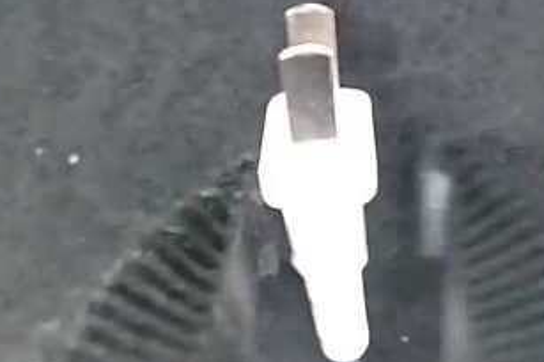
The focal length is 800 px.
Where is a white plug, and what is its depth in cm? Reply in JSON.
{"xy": [319, 141], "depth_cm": 10.3}
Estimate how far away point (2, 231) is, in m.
0.12
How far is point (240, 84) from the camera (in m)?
0.11
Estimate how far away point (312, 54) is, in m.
0.10
